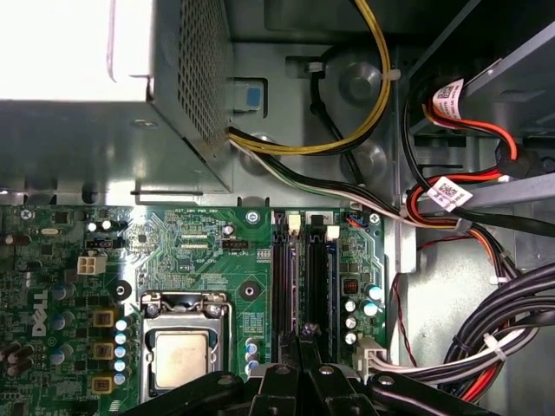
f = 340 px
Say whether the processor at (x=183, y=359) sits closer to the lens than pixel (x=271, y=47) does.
Yes

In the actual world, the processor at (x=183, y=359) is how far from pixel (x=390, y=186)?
162 mm

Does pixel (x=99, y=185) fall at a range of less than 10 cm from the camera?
No

